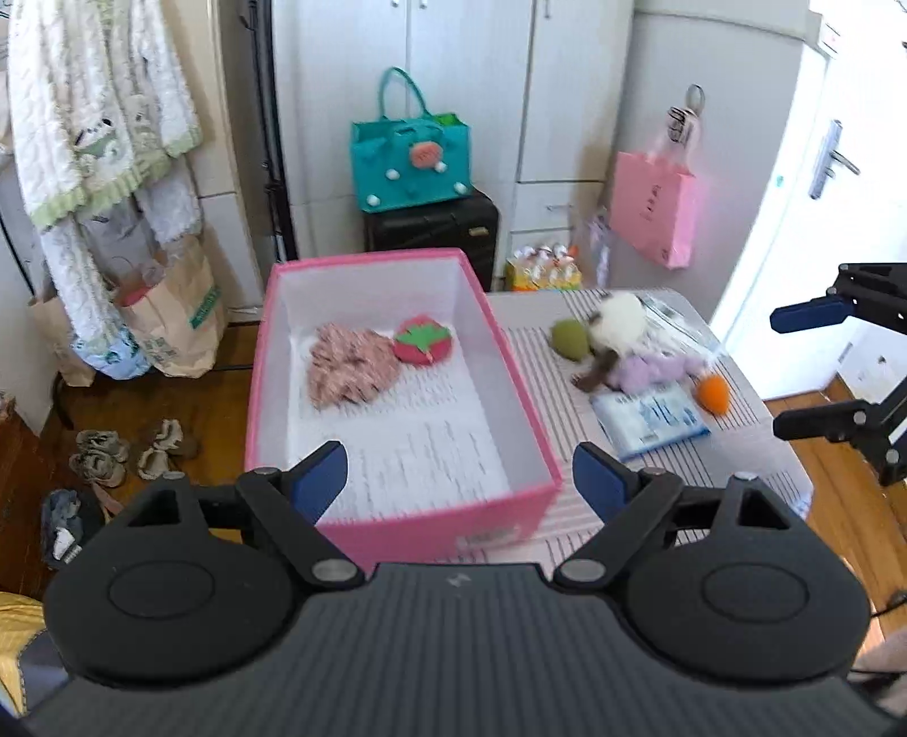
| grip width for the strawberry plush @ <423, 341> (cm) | 6.3 |
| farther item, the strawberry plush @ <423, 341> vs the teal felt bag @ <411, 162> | teal felt bag |
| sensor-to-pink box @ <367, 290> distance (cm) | 45.6 |
